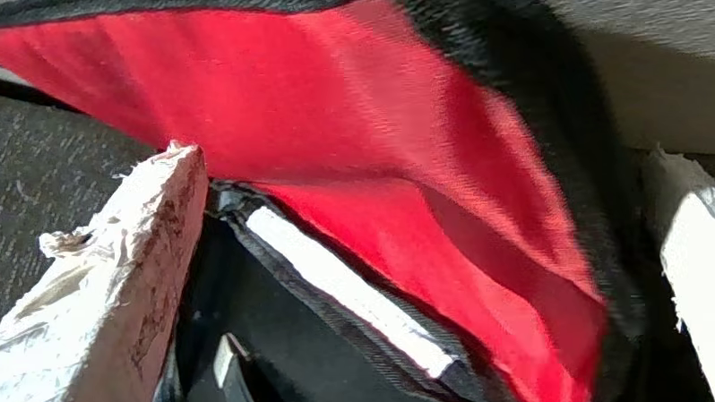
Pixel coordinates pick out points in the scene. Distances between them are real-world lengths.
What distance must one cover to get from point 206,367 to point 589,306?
0.30m

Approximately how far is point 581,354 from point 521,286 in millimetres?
25

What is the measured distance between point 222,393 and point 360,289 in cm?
16.3

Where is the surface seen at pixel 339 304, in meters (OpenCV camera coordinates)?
(-0.008, 0.046, 0.258)

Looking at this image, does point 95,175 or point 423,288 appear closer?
point 423,288

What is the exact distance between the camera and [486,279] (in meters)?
0.18

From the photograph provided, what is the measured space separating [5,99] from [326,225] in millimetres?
482

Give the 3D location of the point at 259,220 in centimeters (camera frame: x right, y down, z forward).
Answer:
(-5.3, 1.1, 31.8)

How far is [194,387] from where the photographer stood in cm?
39.9

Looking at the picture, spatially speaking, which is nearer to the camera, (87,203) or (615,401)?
(615,401)

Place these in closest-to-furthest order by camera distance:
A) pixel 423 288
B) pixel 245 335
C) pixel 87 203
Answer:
1. pixel 423 288
2. pixel 245 335
3. pixel 87 203

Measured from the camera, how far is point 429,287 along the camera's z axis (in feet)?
0.72

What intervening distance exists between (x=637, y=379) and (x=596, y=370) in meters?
0.01

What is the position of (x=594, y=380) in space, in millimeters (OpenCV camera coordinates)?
(66, 50, 158)

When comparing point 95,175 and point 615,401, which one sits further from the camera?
point 95,175

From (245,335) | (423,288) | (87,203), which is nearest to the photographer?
(423,288)

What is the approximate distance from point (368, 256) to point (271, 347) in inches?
4.55

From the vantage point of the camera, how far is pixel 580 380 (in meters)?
0.16

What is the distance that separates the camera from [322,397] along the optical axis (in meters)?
0.29

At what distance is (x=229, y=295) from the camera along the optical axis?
0.38 metres

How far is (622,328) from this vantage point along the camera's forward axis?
14.6cm

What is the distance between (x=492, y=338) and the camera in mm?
199

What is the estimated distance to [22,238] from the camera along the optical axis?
61.0 cm
